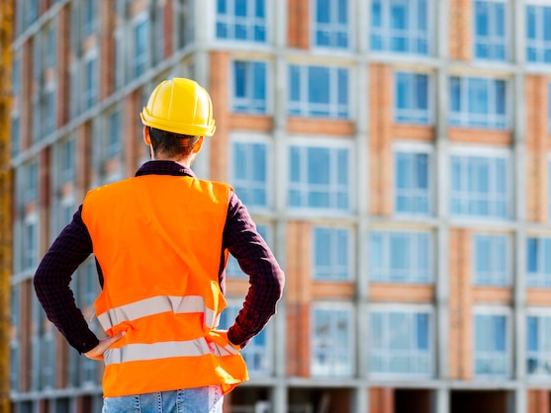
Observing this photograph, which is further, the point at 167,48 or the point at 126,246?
the point at 167,48

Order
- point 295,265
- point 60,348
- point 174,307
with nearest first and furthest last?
point 174,307 → point 295,265 → point 60,348

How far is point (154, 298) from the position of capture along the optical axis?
531 centimetres

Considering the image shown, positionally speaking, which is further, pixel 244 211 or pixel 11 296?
pixel 11 296

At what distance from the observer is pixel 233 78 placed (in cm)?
4754

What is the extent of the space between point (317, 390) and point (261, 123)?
8780 millimetres

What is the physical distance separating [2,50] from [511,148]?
25.0 meters

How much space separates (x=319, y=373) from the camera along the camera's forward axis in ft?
156

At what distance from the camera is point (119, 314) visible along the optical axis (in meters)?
5.37

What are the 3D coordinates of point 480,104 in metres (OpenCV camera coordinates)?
(6.51, -3.25, 49.90)

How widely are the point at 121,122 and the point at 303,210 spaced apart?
27.2 feet

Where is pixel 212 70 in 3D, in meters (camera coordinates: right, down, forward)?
(-1.89, -4.06, 46.95)

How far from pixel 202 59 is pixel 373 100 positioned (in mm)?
5606

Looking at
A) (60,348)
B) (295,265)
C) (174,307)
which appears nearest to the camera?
(174,307)

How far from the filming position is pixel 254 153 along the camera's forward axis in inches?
1869

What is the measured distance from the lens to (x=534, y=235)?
49889 mm

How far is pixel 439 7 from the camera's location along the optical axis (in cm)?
4935

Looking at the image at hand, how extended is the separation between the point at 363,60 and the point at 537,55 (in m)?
6.23

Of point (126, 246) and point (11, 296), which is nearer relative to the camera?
point (126, 246)

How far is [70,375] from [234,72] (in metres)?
14.3

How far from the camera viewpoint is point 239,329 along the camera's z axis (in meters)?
5.41

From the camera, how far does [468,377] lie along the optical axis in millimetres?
48684

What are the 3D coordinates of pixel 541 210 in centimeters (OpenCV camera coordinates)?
(844, 14, 4979)
